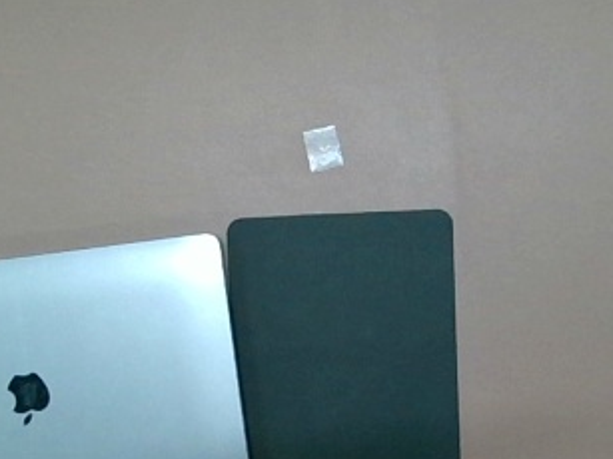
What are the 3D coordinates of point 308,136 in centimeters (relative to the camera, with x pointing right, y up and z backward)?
(0.2, 6.5, -56.6)

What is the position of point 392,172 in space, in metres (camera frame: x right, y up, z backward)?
(0.062, 0.040, -0.561)

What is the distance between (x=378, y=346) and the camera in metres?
0.56

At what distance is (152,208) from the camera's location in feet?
1.88

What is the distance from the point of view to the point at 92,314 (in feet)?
1.83

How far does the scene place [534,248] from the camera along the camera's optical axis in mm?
551

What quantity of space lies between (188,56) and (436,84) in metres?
0.18

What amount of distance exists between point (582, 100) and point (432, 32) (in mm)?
116

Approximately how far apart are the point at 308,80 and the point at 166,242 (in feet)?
0.50

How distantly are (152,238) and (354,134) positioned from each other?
164 mm

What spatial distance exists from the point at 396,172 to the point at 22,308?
286 millimetres

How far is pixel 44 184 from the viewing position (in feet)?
1.90

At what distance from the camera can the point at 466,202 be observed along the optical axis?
0.56 metres

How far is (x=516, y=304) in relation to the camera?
0.55 meters

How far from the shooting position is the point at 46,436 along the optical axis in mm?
554

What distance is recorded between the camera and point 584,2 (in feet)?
1.82

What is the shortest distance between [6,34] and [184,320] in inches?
9.64

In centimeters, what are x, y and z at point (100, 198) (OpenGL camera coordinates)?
(-15.0, 2.1, -57.5)
